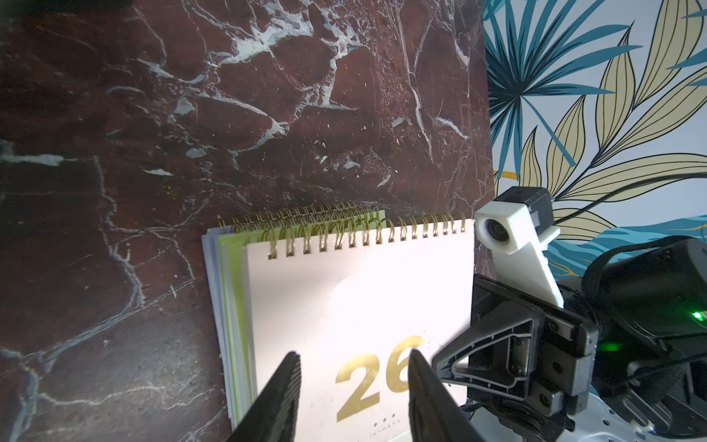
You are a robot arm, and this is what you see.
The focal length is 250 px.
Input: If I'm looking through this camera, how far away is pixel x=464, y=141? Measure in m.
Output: 0.493 m
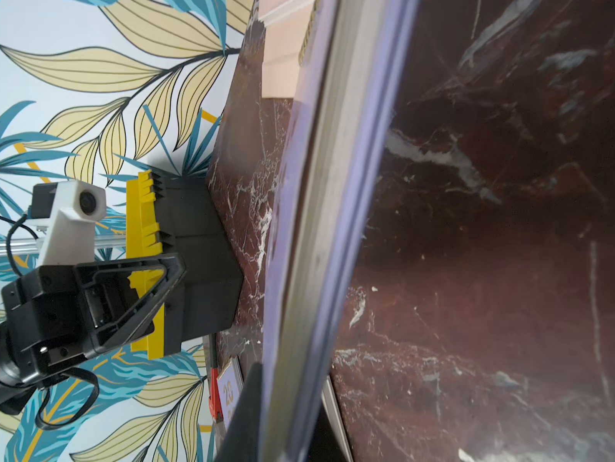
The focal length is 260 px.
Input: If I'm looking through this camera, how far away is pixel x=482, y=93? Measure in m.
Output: 0.147 m
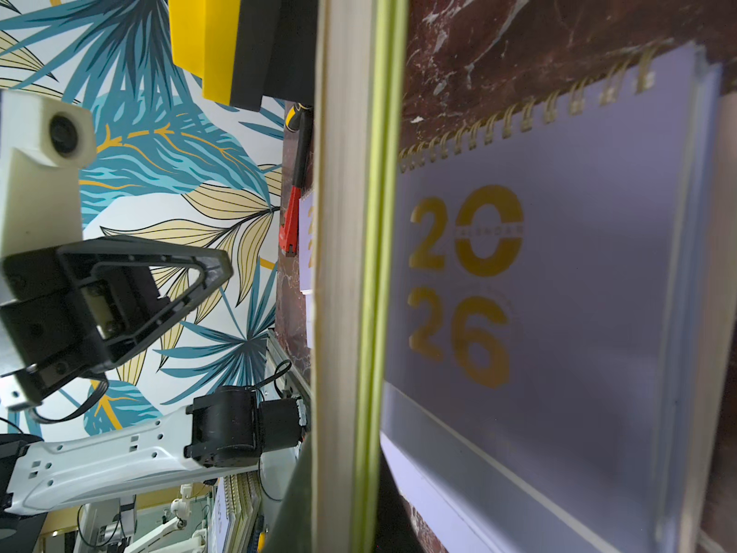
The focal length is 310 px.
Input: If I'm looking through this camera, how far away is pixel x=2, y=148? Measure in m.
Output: 0.132 m
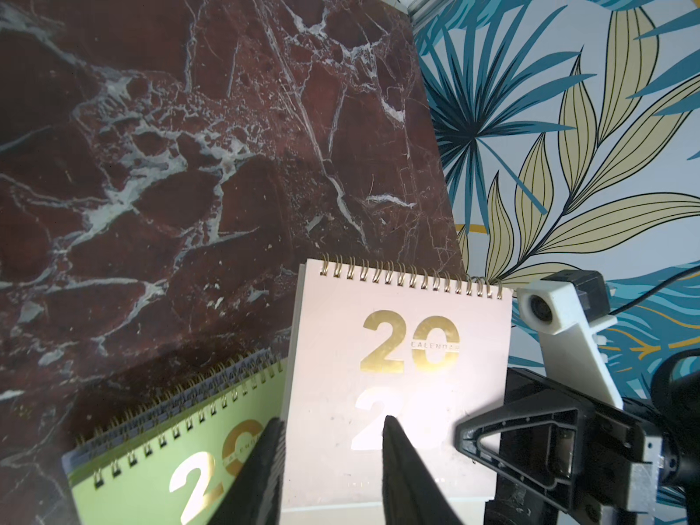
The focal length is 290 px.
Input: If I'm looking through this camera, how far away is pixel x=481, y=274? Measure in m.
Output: 0.677 m
